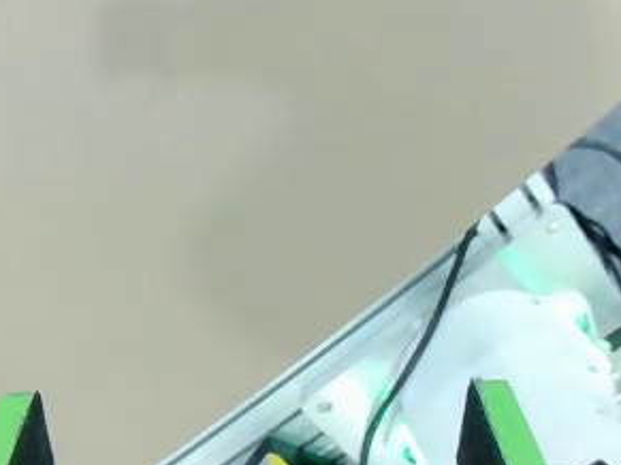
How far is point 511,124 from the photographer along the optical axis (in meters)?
0.369

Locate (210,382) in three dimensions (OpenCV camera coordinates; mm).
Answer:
(-50, 77, 392)

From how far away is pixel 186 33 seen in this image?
319 mm

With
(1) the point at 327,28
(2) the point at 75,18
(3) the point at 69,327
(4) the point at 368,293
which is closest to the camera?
(2) the point at 75,18

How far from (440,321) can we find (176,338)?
0.228 m

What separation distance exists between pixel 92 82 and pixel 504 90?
190 millimetres

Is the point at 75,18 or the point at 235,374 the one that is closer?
the point at 75,18

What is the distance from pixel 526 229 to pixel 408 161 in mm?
217

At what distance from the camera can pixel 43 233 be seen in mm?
341

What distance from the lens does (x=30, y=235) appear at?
0.340 metres

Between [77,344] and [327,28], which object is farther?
[77,344]

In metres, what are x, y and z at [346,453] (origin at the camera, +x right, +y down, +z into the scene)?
(0.029, 0.169, 0.583)

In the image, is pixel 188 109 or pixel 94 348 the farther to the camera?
pixel 94 348

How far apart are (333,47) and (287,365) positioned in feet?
0.534

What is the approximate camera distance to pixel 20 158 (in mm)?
325

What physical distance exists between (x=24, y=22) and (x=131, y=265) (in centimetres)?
12.2

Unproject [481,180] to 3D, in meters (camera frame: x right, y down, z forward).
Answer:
(0.084, -0.025, 0.377)

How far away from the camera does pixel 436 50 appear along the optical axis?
346mm

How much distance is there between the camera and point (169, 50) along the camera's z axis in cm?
32.1

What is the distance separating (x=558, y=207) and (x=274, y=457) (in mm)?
273

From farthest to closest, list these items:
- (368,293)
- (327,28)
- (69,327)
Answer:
(368,293)
(69,327)
(327,28)

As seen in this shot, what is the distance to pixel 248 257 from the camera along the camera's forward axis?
0.368m

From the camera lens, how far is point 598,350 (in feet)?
1.668
